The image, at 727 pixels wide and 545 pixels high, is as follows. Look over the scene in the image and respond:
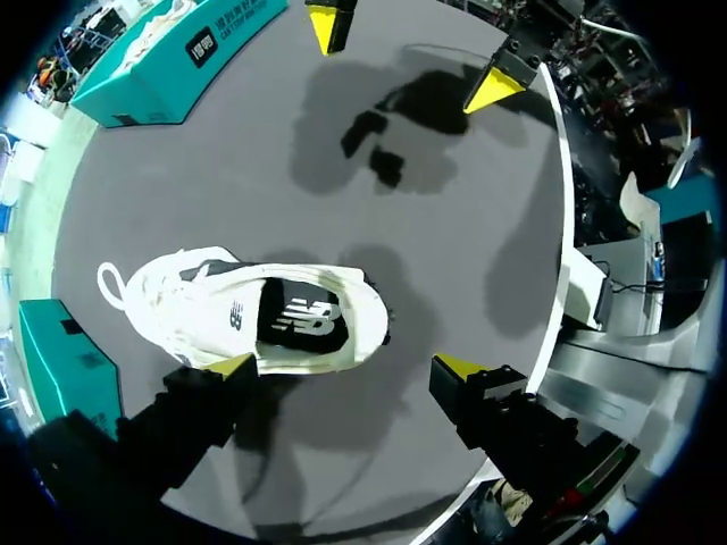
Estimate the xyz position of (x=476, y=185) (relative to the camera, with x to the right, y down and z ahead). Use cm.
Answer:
(15.3, -10.9, 26.3)

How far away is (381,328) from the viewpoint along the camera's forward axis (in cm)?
15.5

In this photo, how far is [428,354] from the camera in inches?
9.94

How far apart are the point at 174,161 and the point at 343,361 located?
1.087 ft

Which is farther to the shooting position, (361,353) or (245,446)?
(245,446)

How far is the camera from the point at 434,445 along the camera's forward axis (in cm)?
25.0

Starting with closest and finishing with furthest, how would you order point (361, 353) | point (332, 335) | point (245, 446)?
point (361, 353) → point (332, 335) → point (245, 446)

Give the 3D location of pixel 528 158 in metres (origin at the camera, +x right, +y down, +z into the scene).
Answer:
(0.272, -0.178, 0.274)

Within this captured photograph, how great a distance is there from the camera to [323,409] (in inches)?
9.52

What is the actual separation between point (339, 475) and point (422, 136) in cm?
45.8

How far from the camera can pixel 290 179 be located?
0.247m

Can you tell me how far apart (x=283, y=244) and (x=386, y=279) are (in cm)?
11.5

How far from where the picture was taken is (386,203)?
254mm

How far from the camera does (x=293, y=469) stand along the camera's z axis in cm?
23.5

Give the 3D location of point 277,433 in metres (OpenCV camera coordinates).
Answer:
(-0.096, 0.199, 0.237)

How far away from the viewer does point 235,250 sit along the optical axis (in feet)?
0.789

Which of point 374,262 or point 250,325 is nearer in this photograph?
point 250,325

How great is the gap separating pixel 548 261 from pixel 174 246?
1.667ft

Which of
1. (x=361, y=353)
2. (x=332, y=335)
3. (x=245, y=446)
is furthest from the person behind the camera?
(x=245, y=446)

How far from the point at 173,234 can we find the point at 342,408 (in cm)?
29.3

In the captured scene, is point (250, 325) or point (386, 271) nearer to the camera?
point (250, 325)

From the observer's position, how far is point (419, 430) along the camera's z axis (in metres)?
0.249

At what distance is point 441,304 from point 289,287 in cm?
16.3
